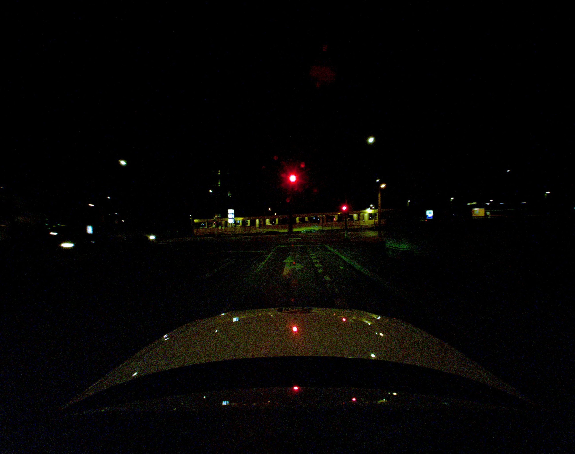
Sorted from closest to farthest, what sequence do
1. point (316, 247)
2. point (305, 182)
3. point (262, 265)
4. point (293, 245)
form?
point (262, 265), point (316, 247), point (293, 245), point (305, 182)

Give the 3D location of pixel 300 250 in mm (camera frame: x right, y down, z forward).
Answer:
(553, 1426, 12732)

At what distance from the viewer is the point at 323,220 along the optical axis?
37642 millimetres

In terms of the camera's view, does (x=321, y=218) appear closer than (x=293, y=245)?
No

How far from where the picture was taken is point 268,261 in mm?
9109

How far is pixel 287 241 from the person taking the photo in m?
20.1

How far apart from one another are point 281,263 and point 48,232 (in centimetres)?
1281

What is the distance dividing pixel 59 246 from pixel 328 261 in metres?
17.2

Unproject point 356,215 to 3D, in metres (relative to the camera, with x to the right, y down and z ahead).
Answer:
(11.14, -1.70, 36.98)

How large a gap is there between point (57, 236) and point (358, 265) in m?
15.4

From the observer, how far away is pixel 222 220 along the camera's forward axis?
3989 centimetres

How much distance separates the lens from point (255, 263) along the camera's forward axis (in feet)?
28.0

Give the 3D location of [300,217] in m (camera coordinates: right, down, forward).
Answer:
(1.49, -1.39, 38.05)

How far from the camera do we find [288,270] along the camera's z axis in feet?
23.0

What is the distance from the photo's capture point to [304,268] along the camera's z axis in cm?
737

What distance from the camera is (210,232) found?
40.2 m

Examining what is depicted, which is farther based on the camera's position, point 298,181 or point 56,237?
point 298,181

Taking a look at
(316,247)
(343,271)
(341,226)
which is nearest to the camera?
(343,271)

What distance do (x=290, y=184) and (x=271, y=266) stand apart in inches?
533

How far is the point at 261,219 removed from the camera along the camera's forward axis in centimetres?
3895

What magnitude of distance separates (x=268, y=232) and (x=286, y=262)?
3179cm

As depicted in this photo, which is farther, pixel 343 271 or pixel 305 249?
pixel 305 249

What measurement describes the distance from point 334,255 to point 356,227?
2818 centimetres
